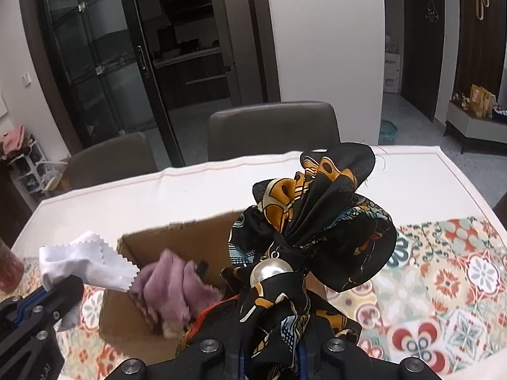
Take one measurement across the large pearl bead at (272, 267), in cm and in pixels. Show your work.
Physical span ≈ 1.5 cm
Edges: (250, 276), (286, 262)
Span in pixels = √((286 − 250)² + (276 − 262)²) = 39 px
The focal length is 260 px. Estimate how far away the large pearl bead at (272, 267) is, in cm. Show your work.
Distance from the camera = focal length × physical span ÷ span in pixels = 260 × 1.5 ÷ 39 = 10.0 cm
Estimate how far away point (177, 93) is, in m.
3.052
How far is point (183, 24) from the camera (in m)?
2.596
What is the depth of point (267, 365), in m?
0.076
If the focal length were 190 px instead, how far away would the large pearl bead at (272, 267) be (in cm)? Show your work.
Distance from the camera = focal length × physical span ÷ span in pixels = 190 × 1.5 ÷ 39 = 7.3 cm
